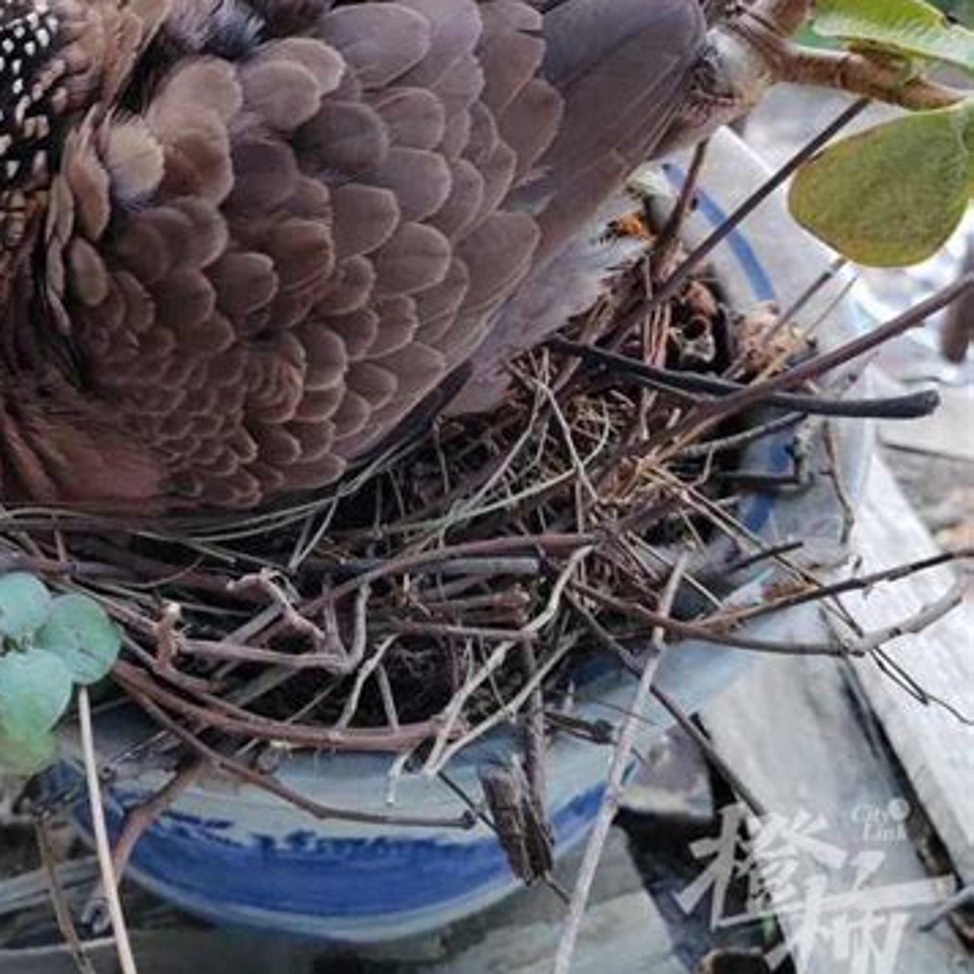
Can you tell how far the blue and white ceramic pot is from the camera?
A) 784 mm B) 465 mm
Answer: B
I need to know: is the surface at (x=110, y=257) over 1000 mm from the camera?
A) No B) Yes
Answer: A
Tell me the distance from the viewpoint to the surface at (x=697, y=596).
A) 462 mm B) 254 mm
Answer: A
If I'm looking through this camera, how far away is the surface at (x=118, y=61)?
A) 150 mm B) 457 mm C) 86 mm D) 262 mm
Answer: B
